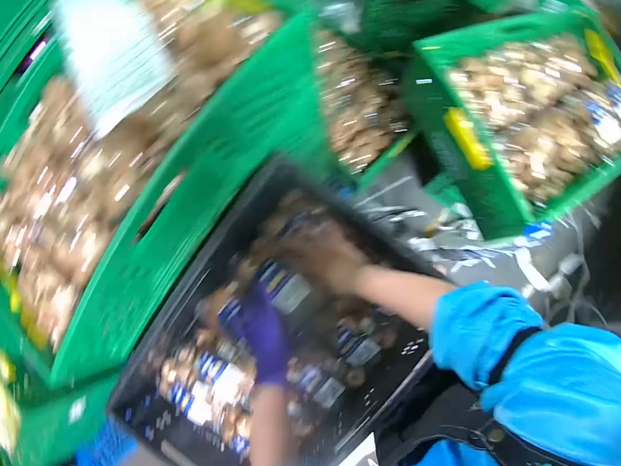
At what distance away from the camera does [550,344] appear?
216mm

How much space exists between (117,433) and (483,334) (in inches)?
60.99

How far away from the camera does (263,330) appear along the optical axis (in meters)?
0.550

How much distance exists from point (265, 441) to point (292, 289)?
0.257 metres

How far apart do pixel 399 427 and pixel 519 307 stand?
1.130 feet

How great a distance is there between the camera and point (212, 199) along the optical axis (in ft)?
1.511

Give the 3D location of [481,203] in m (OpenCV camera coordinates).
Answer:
(0.327, -0.057, 0.587)

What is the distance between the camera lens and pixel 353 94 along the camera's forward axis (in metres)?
0.966

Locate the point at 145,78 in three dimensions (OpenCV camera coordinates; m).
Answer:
(-0.201, -0.189, 0.345)

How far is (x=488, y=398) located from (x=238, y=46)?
446mm

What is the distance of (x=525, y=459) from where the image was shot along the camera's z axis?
16.2 cm

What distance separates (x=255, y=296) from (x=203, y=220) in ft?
0.557

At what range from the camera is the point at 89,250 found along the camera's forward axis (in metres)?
0.349

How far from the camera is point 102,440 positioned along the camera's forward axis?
115.4 centimetres

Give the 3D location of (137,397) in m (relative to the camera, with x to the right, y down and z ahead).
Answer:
(-0.358, 0.335, 0.569)

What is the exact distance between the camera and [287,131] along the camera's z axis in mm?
510

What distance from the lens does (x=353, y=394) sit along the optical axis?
2.008ft
